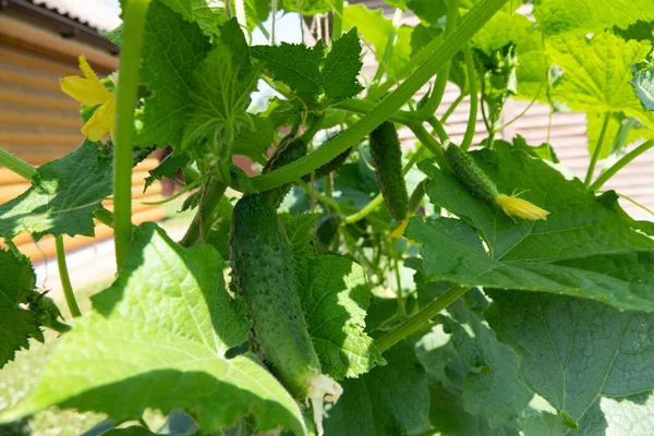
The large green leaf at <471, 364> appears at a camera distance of 50.2 centimeters.
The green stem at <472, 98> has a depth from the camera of 51.0 centimeters.
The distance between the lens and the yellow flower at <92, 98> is 38.9 centimeters.
